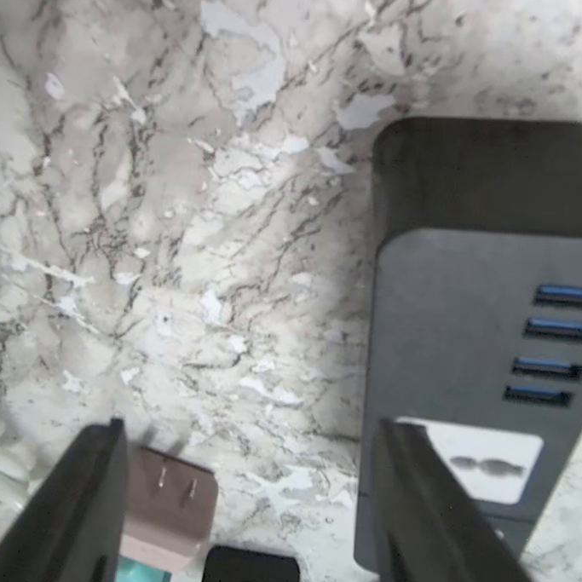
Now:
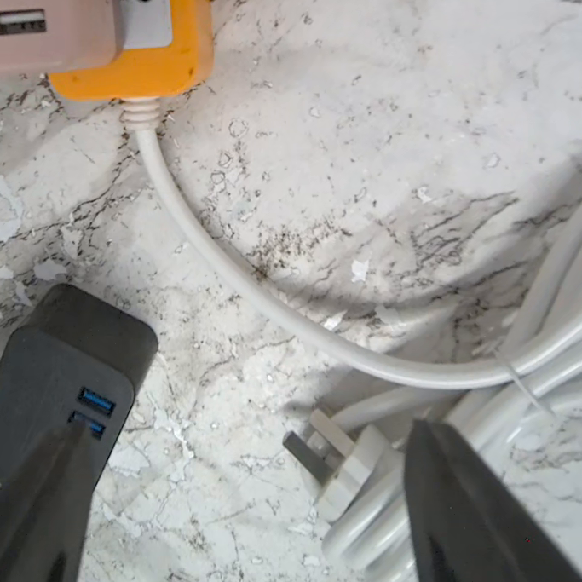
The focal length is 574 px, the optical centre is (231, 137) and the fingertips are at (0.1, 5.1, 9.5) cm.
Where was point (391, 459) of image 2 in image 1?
out of view
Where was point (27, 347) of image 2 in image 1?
[413, 268]
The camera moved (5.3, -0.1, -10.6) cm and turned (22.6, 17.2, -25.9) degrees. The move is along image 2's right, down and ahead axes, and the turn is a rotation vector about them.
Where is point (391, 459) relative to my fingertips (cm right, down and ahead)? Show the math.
Match in image 1: out of view, so can't triangulate
Depth ~ 20.0 cm
Right of the camera ~ 5.6 cm
Down from the camera ~ 10.5 cm
Offset = (right, down, depth) - fingertips = (5.6, 10.5, 20.0) - (0.1, 5.1, 9.5) = (5.5, 5.4, 10.5) cm
If I closed now, would that point be between the fingertips? no
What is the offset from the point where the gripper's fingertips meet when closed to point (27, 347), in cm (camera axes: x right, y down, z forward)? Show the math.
Match in image 1: (413, 268)
Lens distortion: small
Corrected for the turn = (413, 268) rotated by (-22.6, -17.2, 25.9) degrees = (112, 572)
Parallax in y = 572 - 347 = 225 px
Pixels from centre = 572 - 137 = 435 px
Depth = (focal length * move down - pixels from centre * move ahead) / parallax = (574 * (-0.1) - 435 * (-10.6)) / 225 = (-57.4 - (-4611)) / 225 = 4553.6 / 225 = 20.2 cm
Right of the camera ~ -7.2 cm
Down from the camera ~ 6.9 cm
Offset = (right, down, depth) - fingertips = (-7.2, 6.9, 20.2) - (0.1, 5.1, 9.5) = (-7.3, 1.8, 10.7) cm
If I closed now, would that point be between the fingertips? no
